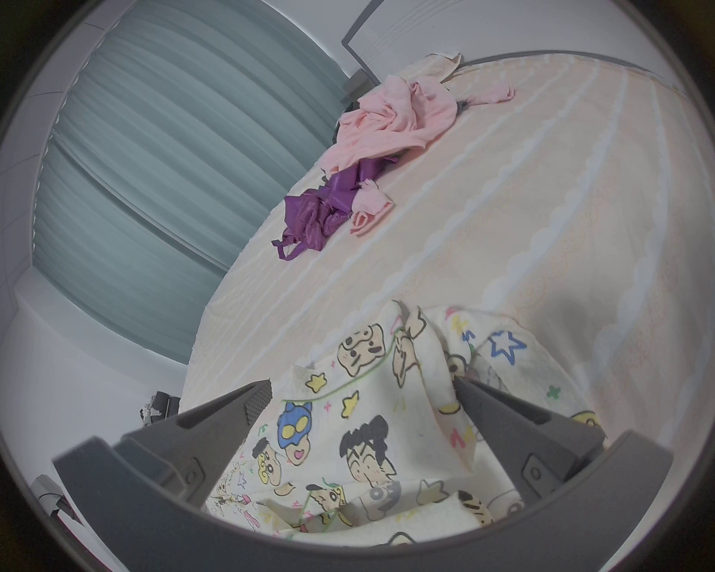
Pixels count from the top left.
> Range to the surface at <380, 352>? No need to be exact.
roughly 14 cm
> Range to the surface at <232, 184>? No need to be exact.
roughly 110 cm
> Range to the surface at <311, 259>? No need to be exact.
roughly 33 cm
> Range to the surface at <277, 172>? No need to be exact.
roughly 118 cm
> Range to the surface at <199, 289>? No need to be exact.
roughly 141 cm
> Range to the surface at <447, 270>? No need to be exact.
roughly 15 cm
